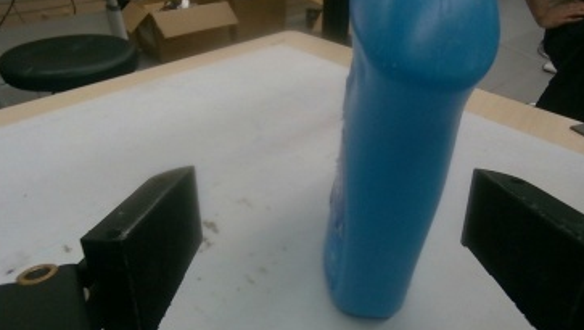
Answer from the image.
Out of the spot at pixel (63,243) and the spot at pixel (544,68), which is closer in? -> The spot at pixel (63,243), by the look of it.
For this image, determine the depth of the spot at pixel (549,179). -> The depth is 302 mm.
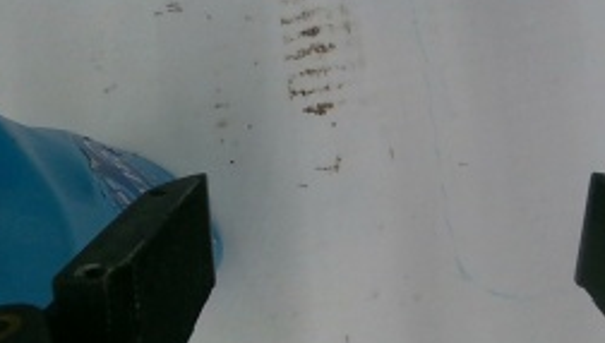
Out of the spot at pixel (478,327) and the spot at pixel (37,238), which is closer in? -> The spot at pixel (37,238), by the look of it.
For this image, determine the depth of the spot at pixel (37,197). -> The depth is 139 mm.
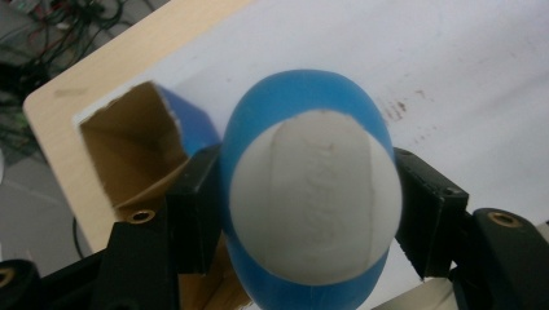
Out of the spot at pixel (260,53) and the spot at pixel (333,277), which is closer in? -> The spot at pixel (333,277), by the look of it.
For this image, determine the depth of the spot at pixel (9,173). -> The depth is 1254 mm.
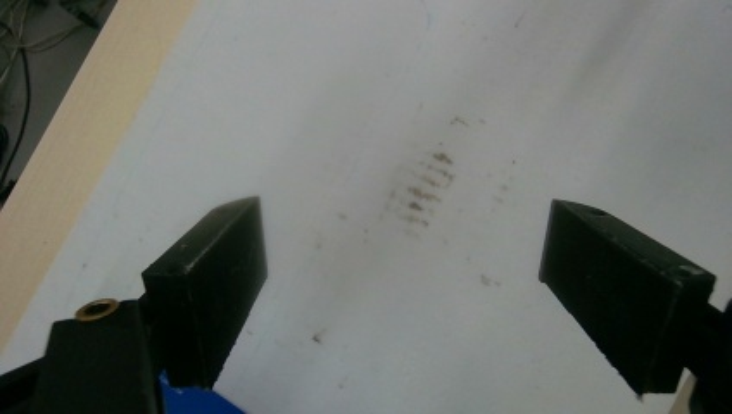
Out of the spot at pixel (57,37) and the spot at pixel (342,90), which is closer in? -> The spot at pixel (342,90), by the look of it.
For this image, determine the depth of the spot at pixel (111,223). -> The depth is 337 mm.
